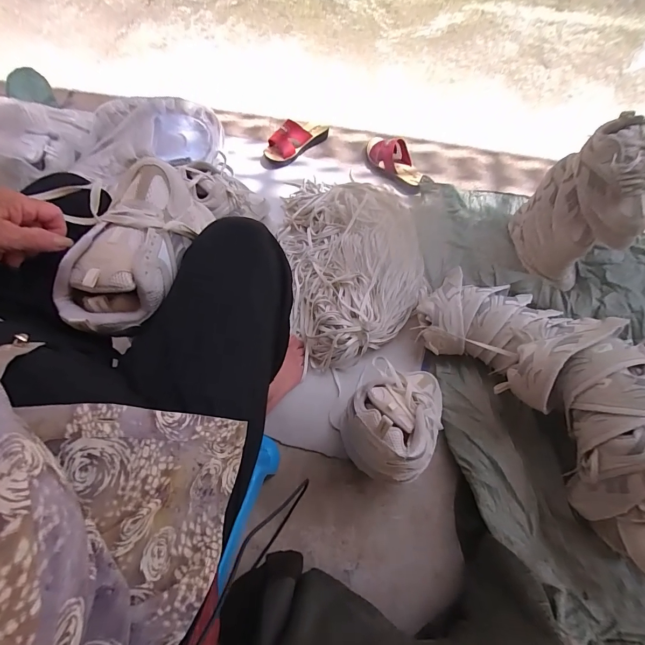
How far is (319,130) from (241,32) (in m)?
0.615

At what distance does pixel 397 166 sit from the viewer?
3.364 ft

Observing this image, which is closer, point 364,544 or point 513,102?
point 364,544

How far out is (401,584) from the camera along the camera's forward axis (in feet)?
2.017

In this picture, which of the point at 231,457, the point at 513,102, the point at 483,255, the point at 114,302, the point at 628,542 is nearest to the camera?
the point at 231,457

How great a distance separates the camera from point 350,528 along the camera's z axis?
0.660 m

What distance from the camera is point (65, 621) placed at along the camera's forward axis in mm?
150

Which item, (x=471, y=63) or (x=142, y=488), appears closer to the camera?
(x=142, y=488)

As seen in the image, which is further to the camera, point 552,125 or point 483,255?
point 552,125

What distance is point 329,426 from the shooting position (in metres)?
0.724

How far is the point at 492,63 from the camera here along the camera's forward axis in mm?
1354

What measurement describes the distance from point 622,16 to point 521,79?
76.3cm

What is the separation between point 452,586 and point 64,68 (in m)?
2.029

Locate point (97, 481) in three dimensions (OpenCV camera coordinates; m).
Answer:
(-0.138, 0.097, 0.224)

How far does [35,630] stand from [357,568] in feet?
2.028

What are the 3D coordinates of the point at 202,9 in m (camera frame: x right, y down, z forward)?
(-0.465, -1.208, 1.414)

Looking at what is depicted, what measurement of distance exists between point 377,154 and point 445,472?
844 mm

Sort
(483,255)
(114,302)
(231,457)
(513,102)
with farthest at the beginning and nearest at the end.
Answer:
(513,102), (483,255), (114,302), (231,457)

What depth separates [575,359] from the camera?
0.589 metres

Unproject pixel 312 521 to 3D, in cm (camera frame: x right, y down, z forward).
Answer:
(-1.8, 36.3, 66.6)

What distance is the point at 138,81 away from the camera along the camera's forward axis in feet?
4.596

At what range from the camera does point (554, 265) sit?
2.760 feet

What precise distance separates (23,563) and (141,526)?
0.108 meters
